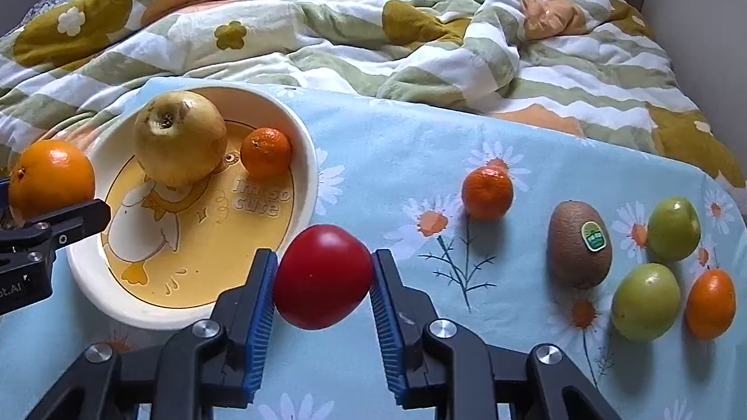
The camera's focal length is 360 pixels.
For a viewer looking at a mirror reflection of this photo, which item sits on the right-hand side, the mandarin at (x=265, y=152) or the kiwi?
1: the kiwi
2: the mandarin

2: the mandarin

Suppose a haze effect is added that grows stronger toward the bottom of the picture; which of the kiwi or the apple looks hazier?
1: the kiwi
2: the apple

1: the kiwi

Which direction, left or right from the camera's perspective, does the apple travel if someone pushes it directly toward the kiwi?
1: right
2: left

1: right

